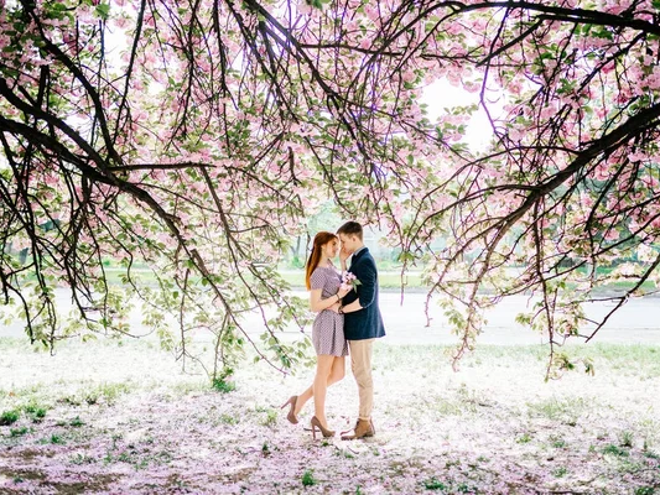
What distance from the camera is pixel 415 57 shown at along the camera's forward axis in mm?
4591

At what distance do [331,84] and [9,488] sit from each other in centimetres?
360

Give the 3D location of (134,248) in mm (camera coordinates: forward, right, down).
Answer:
(5385, -1602, 5)

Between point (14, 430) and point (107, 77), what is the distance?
3.06 metres

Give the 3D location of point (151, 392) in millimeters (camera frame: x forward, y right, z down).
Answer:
(7134, -1935, 1579)

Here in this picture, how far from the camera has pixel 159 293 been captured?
6386mm

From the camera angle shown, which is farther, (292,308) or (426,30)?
(292,308)

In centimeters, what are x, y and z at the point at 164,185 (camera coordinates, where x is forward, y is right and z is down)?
(558, -141, -53)

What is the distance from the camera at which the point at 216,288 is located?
4.57m

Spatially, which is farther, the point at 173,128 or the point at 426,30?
the point at 173,128

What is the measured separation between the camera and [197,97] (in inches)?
210

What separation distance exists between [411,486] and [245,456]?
1357 millimetres

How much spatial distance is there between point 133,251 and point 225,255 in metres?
0.78

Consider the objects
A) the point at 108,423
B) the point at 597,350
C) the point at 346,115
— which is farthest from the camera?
the point at 597,350

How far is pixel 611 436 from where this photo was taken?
5.37 meters

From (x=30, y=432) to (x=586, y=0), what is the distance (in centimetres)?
542

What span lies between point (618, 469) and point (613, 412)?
72.5 inches

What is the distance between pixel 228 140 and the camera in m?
4.53

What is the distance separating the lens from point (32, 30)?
353 centimetres

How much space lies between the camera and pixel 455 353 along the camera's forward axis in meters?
5.88

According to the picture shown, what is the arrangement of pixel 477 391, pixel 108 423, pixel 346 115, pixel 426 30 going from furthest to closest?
pixel 477 391 > pixel 108 423 > pixel 346 115 > pixel 426 30

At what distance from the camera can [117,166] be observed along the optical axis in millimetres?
3985
